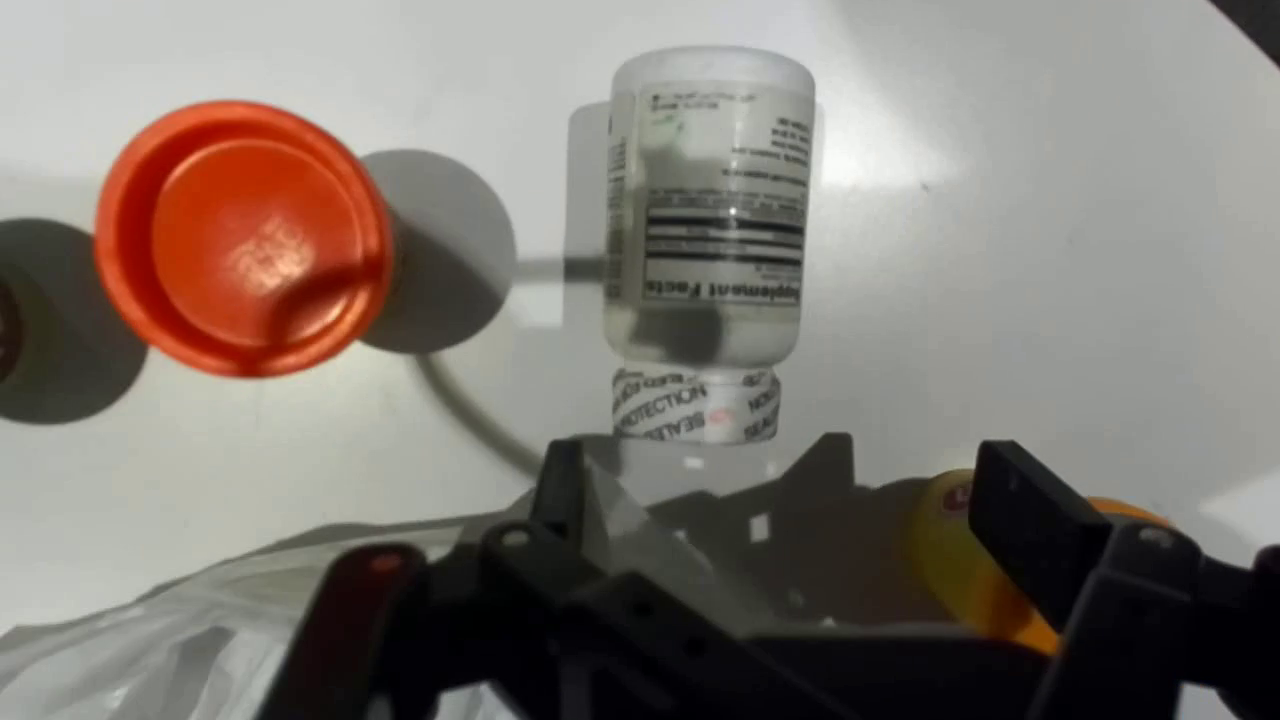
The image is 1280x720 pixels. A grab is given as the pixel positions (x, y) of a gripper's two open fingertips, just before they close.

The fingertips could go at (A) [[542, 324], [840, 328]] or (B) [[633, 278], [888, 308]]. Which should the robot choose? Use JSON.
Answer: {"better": "A", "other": "finger_hits_object"}

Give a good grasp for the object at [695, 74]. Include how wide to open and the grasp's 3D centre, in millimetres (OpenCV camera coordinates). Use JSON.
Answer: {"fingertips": [[562, 252], [826, 259]], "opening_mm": 68, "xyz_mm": [13, -28, 187]}

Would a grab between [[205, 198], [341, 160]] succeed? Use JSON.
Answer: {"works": false, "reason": "too_narrow"}

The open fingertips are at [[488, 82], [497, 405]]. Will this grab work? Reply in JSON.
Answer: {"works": false, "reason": "misses"}

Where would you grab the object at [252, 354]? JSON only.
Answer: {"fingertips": [[295, 407], [297, 80]]}

